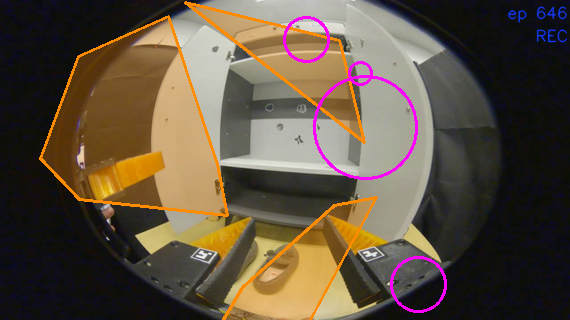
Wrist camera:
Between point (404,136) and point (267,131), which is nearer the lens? point (404,136)
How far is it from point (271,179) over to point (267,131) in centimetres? 27.1
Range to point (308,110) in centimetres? 63.5
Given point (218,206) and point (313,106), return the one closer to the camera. point (218,206)
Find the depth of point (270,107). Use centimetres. 67.3
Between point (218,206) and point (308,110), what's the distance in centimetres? 61.0
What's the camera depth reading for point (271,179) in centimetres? 69.9
